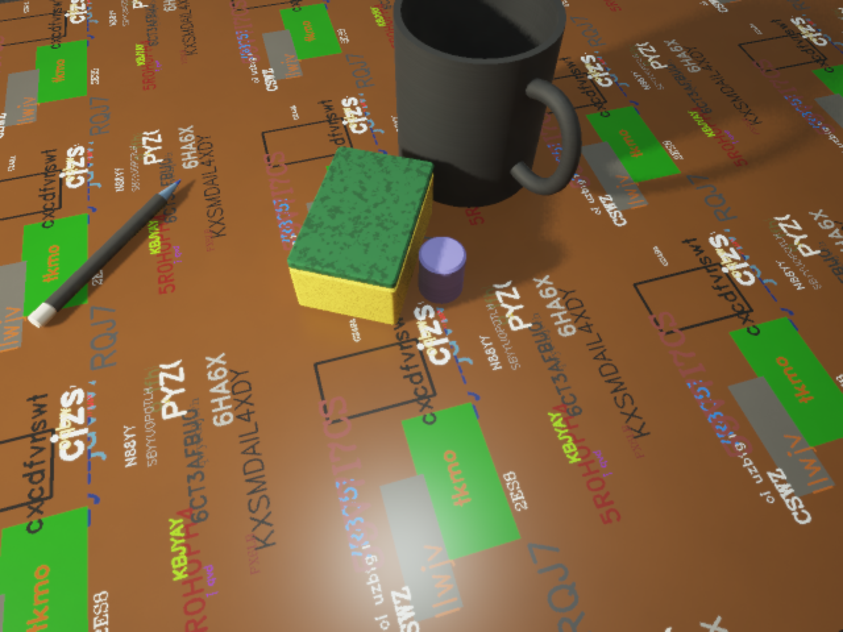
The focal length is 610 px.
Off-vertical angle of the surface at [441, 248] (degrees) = 90°
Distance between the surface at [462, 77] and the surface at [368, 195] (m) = 0.08 metres
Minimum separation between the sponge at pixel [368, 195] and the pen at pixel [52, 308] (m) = 0.10 metres
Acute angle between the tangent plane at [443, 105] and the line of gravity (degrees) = 0°
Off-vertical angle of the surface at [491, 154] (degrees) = 1°
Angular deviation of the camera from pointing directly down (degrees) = 33°
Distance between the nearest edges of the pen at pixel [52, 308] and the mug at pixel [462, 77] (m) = 0.14 metres
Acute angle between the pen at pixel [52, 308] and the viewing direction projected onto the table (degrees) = 26°
